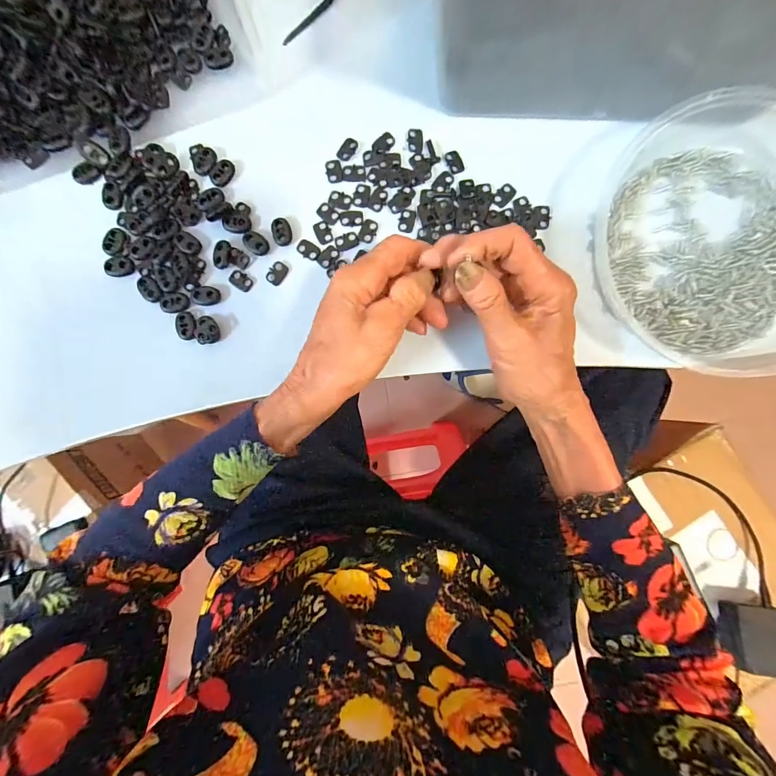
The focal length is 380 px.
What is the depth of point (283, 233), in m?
0.294
